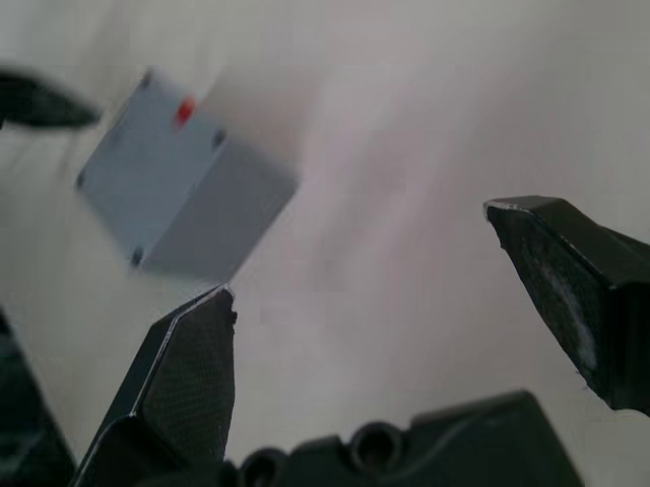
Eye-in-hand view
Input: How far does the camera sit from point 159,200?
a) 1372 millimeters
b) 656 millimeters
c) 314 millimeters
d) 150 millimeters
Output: d
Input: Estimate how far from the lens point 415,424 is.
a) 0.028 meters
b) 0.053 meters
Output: b
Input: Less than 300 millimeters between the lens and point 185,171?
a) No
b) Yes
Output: b
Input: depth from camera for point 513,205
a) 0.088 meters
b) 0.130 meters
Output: a
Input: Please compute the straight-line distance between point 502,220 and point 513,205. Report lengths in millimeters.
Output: 6 millimeters.
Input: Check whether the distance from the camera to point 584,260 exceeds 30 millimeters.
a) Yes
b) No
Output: a
